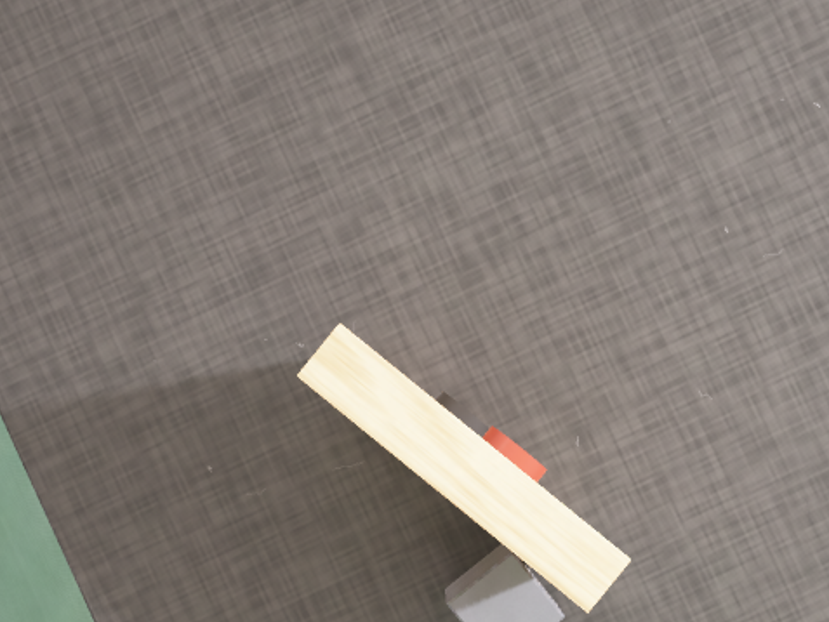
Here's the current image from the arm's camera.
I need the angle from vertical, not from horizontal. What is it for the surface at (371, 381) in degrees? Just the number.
90

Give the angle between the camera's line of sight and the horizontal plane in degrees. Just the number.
84

